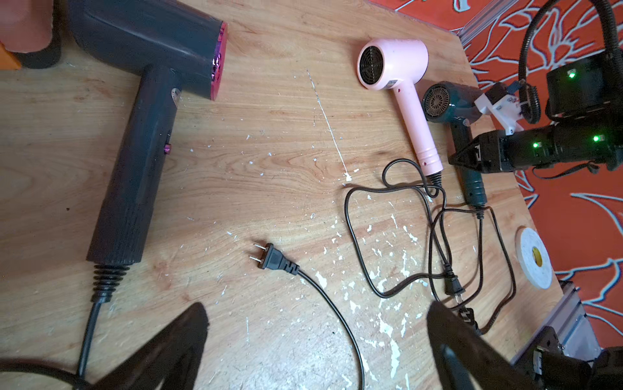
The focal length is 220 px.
Q: I need to know if the spot at pixel (116, 81) is closer than 140 mm to the camera. Yes or no?
A: No.
Q: Farther one, the dark grey hair dryer located at (145, 43) or the spot at pixel (492, 252)?
A: spot at pixel (492, 252)
Q: What is the range offset of the spot at pixel (422, 35) behind the spot at pixel (180, 204)? Use mm. No need to be exact.
A: 337
Q: Estimate the camera's range to the spot at pixel (293, 148). Use mm. No need to be exact.
A: 297
